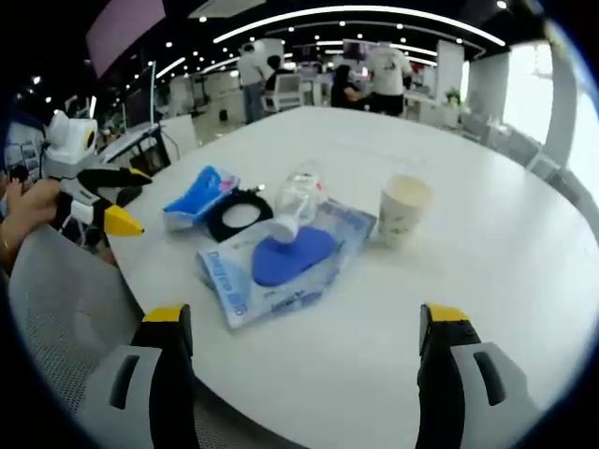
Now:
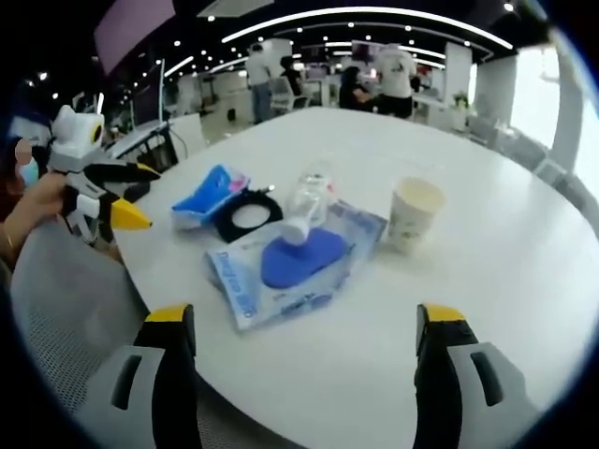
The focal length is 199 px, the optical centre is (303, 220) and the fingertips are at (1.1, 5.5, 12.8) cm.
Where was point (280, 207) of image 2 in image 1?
[270, 206]
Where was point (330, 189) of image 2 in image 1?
[319, 187]
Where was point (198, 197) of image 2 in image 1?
[189, 199]
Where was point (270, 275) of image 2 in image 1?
[260, 273]
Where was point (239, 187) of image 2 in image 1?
[229, 187]
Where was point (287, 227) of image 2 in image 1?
[276, 226]
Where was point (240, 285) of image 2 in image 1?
[230, 284]
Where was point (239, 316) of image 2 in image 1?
[230, 314]
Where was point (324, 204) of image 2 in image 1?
[313, 203]
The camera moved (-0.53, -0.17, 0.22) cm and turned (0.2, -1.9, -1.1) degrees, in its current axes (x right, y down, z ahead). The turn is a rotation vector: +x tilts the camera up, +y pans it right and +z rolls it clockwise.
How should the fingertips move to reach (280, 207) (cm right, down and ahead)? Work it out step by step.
In image 1: (270, 206)
Lens distortion: small
Corrected for the turn = (270, 206) rotated by (-0.2, 1.9, 1.1) degrees = (277, 206)
Parallax in x = 277 - 280 = -3 px, too small to triangulate
Depth by eye ≈ 31.5 cm
Right of the camera ≈ -3.7 cm
Down from the camera ≈ -2.2 cm
Offset = (right, down, depth) - fingertips = (-3.7, -2.2, 31.5) - (1.1, 5.5, 12.8) = (-4.8, -7.7, 18.7) cm
Would closing now pinch that exact spot? no
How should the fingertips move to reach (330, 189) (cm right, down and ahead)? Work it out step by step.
In image 1: (319, 187)
Lens distortion: small
Corrected for the turn = (319, 187) rotated by (-0.2, 1.9, 1.1) degrees = (326, 188)
Parallax in x = 326 - 330 = -4 px, too small to triangulate
Depth by eye ≈ 28.7 cm
Right of the camera ≈ 4.0 cm
Down from the camera ≈ -4.6 cm
Offset = (right, down, depth) - fingertips = (4.0, -4.6, 28.7) - (1.1, 5.5, 12.8) = (2.9, -10.1, 15.9) cm
Would closing now pinch that exact spot? no
